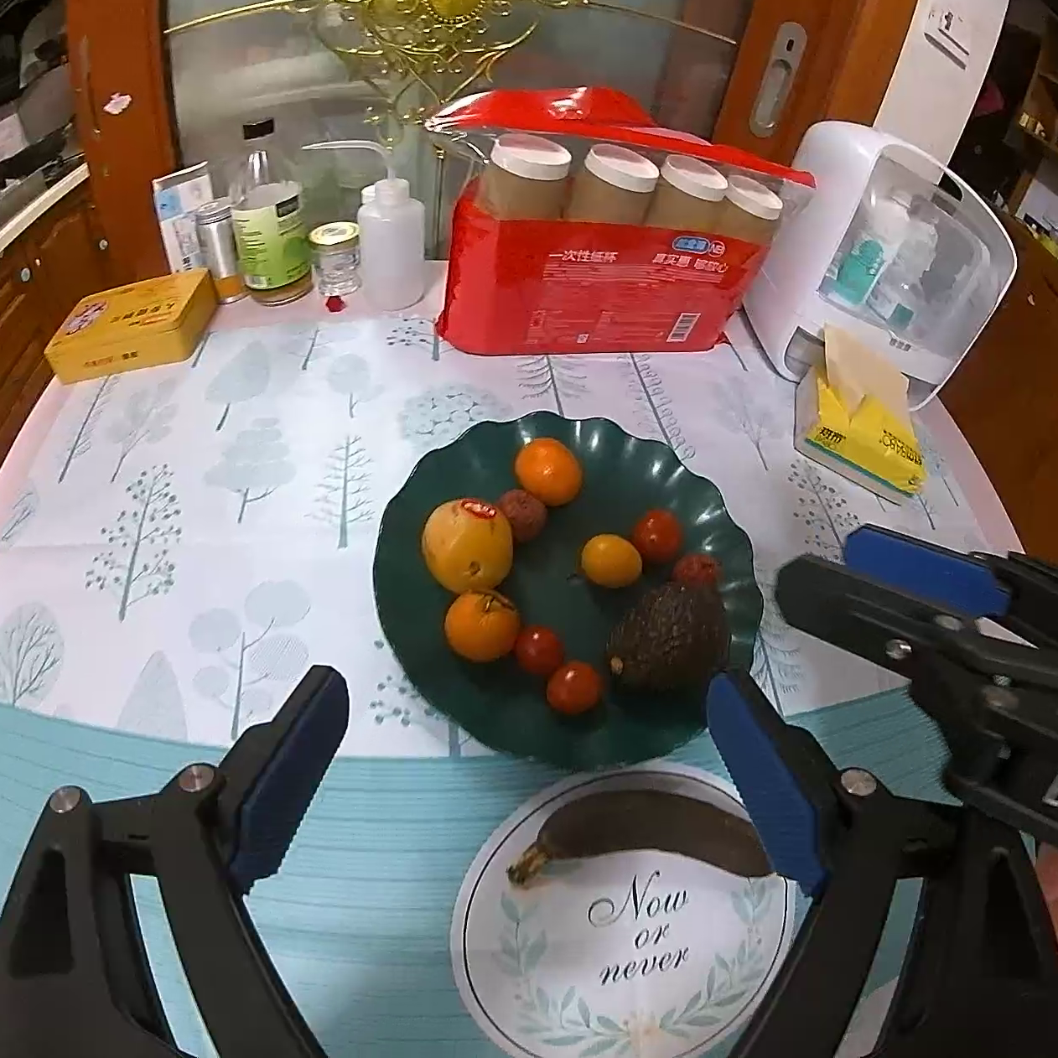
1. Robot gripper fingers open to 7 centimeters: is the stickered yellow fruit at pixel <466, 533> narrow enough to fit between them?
Yep
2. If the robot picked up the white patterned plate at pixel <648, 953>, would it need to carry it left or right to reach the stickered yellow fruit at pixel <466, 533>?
left
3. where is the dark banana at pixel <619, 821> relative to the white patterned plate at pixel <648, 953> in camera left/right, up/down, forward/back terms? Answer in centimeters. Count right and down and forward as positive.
[-2.1, -8.8, 1.8]
